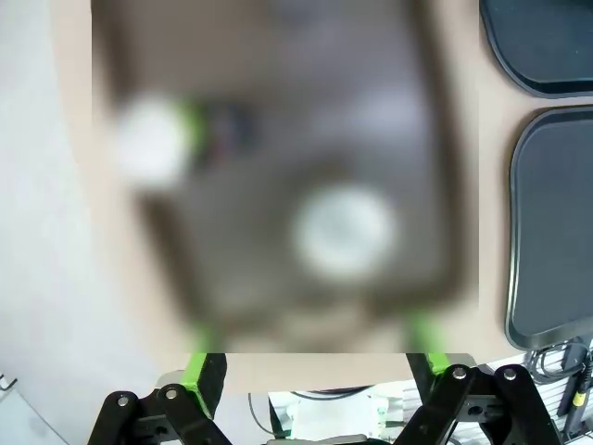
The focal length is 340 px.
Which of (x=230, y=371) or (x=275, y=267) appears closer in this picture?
(x=275, y=267)

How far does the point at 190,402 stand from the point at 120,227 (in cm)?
28.9

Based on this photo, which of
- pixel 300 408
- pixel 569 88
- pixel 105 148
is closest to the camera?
pixel 569 88

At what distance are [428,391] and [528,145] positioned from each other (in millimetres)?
253

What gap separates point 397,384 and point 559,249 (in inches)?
14.80

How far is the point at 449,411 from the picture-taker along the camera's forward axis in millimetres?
76

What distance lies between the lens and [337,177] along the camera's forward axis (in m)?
0.28

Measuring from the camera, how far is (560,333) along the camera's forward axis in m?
0.30

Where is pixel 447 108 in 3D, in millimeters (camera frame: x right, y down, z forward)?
(125, -97, 246)

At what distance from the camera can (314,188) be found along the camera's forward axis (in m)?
0.29

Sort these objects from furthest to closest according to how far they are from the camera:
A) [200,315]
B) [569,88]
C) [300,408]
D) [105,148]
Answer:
[300,408] → [200,315] → [105,148] → [569,88]

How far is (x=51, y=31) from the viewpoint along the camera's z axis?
0.861 feet

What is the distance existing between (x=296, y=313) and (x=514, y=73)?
1.014 feet

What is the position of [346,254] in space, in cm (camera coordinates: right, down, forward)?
(4.5, 2.5, 30.3)

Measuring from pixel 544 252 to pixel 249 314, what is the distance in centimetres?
31.4

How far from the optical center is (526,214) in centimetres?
26.5

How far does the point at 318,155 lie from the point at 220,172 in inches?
3.51

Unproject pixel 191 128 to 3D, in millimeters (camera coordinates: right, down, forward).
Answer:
(-94, -88, 283)

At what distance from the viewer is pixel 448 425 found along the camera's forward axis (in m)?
0.07

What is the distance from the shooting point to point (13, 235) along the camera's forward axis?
393 mm

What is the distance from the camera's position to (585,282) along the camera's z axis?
27.8 cm

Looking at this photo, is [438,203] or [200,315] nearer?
[438,203]

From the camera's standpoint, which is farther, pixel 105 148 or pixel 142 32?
pixel 105 148
